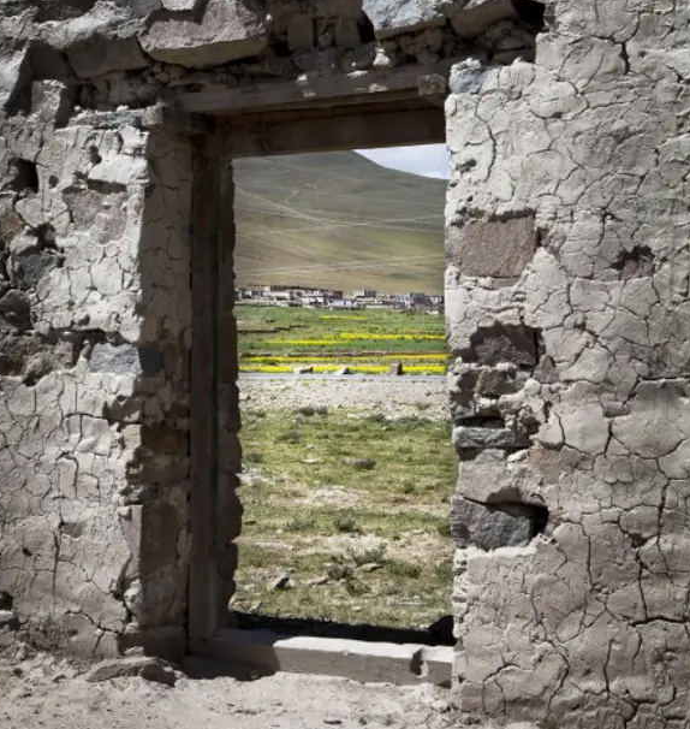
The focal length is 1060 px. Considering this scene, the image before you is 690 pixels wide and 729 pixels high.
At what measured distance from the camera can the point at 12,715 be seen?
402 cm

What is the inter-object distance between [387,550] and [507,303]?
374cm

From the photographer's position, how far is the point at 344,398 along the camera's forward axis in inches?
689

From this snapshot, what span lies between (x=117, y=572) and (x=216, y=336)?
112cm

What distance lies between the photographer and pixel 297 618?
5354 millimetres

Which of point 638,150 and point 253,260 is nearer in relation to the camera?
point 638,150

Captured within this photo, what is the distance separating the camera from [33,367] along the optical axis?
14.9 feet

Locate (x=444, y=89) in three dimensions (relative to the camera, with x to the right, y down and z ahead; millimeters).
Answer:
(370, -1026, 3935)

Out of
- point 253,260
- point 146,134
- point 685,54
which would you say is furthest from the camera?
point 253,260

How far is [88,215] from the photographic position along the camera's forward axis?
176 inches

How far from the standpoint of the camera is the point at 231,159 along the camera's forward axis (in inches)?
191

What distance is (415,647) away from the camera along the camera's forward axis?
4.38 metres

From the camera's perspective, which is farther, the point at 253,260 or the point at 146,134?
the point at 253,260

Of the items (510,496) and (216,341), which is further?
(216,341)

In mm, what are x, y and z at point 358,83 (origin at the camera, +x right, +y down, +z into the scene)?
(54, -1096, 4109)

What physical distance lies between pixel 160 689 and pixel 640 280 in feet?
8.03

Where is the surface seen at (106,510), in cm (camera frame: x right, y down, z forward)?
(-100, 61, 440)

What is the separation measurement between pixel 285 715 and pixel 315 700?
0.17 meters

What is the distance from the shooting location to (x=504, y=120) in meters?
3.75

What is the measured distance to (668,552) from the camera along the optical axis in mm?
3535

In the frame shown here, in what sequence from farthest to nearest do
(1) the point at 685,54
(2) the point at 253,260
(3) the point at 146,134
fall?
1. (2) the point at 253,260
2. (3) the point at 146,134
3. (1) the point at 685,54

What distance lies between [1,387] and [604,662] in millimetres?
2721

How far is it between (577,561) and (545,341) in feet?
2.51
